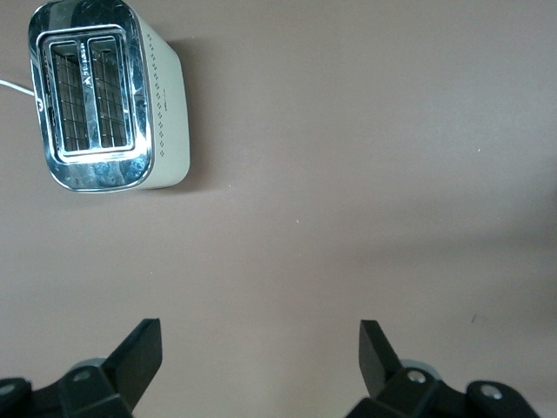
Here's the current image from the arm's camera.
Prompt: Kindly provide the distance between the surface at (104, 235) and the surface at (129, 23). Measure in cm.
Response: Approximately 37.9 cm.

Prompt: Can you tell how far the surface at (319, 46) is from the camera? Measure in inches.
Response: Close to 23.0 in.

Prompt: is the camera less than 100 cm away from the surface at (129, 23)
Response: Yes.

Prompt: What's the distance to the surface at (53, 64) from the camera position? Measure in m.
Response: That's 0.464 m.

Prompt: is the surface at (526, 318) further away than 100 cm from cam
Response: No.

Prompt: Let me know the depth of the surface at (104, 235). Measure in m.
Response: Approximately 0.639 m.

